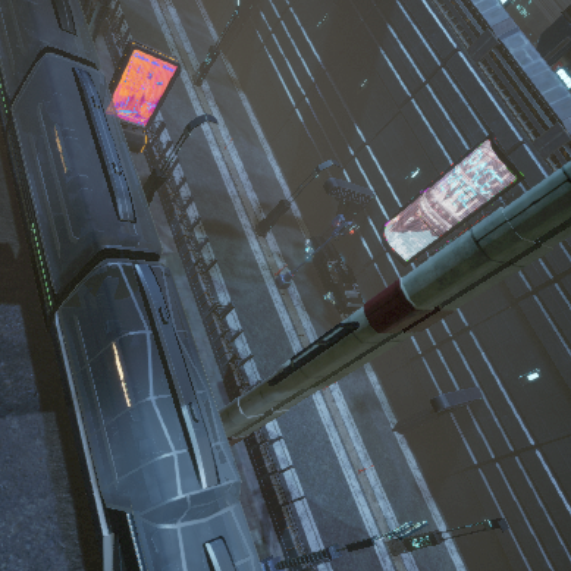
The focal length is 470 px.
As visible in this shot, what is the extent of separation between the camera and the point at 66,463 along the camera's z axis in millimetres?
14421

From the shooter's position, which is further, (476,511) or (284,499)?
(476,511)

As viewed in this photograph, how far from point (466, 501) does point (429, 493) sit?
1812 mm

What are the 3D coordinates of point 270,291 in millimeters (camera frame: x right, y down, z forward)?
(-814, 452, 24750)

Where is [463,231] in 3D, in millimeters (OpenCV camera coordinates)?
(8467, -2417, 23583)

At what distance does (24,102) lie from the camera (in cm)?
1725

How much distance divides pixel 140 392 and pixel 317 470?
10932 mm

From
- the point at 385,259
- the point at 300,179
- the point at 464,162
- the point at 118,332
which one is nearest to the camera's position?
the point at 118,332

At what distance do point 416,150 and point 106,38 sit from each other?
1830 centimetres

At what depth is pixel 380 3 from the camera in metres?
28.0

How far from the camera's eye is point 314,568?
15.2 metres

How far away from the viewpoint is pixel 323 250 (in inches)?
1077

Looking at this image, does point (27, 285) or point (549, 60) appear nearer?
point (27, 285)

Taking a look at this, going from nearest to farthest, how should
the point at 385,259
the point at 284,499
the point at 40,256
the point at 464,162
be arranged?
1. the point at 40,256
2. the point at 284,499
3. the point at 464,162
4. the point at 385,259

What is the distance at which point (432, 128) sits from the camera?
25.5 meters

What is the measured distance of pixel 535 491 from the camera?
20.3 meters

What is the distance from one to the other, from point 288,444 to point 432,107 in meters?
18.1

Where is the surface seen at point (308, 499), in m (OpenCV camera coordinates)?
(0.96, 8.89, 18.44)

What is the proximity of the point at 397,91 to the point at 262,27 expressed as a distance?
13.3m

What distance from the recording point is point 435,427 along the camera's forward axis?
943 inches

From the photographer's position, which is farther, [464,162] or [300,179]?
[300,179]

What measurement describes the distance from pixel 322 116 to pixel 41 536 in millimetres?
26655

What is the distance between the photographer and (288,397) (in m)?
13.9
